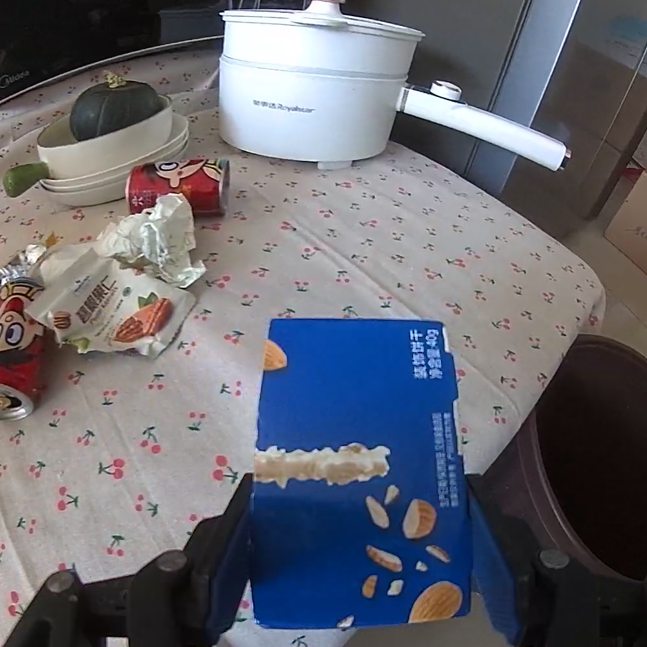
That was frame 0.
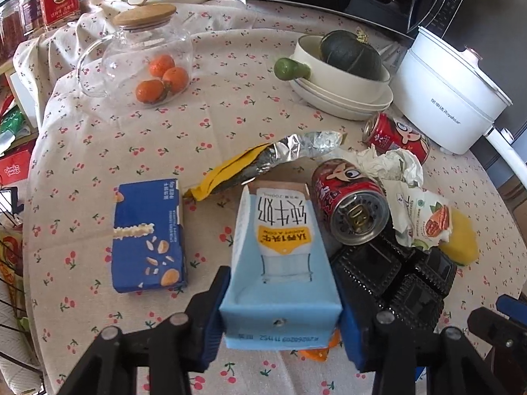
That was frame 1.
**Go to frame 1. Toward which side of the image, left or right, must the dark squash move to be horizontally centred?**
Left.

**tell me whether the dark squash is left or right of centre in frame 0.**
Left.

